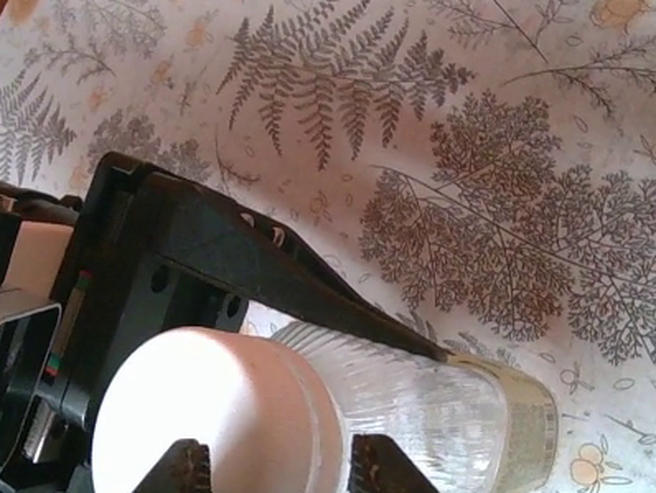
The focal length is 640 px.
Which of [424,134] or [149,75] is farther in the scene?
[149,75]

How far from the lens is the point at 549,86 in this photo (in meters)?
0.294

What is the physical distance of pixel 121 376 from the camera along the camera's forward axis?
0.356 feet

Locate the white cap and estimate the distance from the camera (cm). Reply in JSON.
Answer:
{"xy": [220, 437], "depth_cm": 9.8}

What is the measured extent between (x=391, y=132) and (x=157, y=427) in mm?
249

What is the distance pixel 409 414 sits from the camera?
15.3 cm

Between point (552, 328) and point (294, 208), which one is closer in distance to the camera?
point (552, 328)

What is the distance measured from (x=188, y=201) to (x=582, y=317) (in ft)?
0.586

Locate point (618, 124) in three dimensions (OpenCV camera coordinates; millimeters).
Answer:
(120, -50, 277)

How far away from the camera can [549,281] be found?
0.910 ft

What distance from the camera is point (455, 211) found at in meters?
0.303

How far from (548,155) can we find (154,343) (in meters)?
0.227

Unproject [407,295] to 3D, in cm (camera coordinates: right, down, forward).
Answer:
(3.7, 2.3, 30.7)

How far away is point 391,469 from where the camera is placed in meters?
0.079

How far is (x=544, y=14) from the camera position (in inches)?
11.86

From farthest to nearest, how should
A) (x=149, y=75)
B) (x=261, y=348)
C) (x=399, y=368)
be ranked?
(x=149, y=75) > (x=399, y=368) > (x=261, y=348)

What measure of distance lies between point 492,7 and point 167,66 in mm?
212

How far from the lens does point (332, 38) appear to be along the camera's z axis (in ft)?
1.173

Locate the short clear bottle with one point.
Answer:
(450,421)
